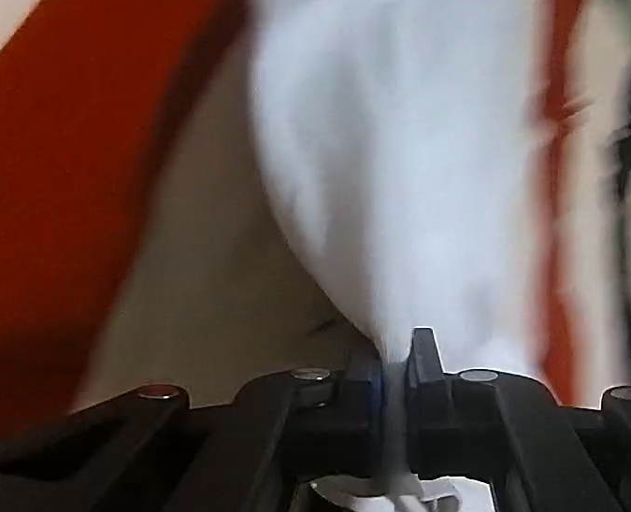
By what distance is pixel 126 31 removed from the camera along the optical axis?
245 millimetres

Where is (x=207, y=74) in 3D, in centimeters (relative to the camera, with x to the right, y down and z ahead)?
(-4.4, -7.1, 26.8)

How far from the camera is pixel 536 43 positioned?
1.951 ft

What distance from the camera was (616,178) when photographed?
724mm

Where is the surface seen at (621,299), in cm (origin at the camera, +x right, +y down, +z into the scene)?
(30.5, 4.9, 65.3)

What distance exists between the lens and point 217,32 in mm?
277

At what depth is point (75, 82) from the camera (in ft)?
0.735

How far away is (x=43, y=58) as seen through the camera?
215mm

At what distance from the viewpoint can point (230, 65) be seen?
27.7 cm

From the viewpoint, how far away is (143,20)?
0.252 m

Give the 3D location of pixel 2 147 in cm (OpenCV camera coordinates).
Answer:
(-9.8, -3.1, 19.9)

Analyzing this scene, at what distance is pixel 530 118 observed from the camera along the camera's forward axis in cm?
53.9
